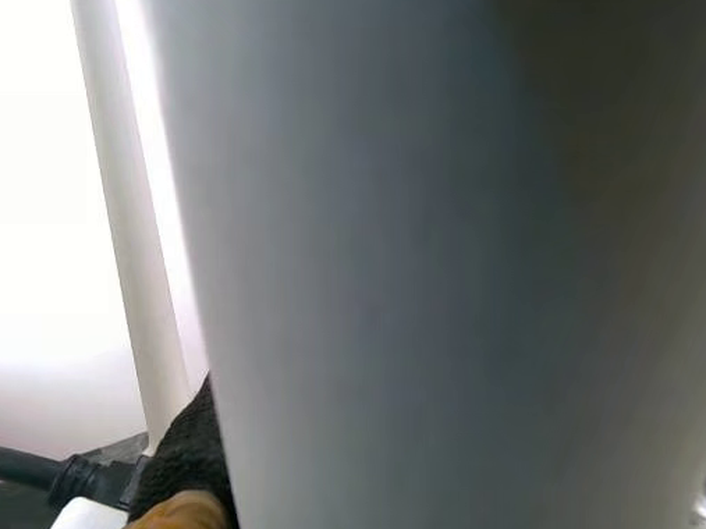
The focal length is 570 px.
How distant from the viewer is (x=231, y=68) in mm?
50

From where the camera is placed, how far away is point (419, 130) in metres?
0.049

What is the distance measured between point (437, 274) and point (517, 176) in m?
0.011

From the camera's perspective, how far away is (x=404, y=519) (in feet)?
0.193

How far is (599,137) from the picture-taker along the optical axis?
47mm

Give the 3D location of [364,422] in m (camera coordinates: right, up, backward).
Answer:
(0.001, -0.016, -0.055)

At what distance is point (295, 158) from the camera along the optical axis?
50 millimetres

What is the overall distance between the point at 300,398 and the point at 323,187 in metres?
0.021

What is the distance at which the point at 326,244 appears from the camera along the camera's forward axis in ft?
0.169

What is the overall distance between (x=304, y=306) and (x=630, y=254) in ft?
0.097

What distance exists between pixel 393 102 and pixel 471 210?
0.037 ft

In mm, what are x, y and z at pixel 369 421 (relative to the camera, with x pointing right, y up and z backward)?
(2, -15, -55)

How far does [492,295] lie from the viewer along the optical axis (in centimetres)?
5.0

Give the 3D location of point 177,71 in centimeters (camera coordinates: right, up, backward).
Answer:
(-1.6, 1.8, -5.2)

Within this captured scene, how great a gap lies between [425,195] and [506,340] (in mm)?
15

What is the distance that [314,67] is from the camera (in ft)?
0.159

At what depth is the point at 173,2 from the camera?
5.1 centimetres

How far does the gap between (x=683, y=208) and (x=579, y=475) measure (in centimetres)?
2.7
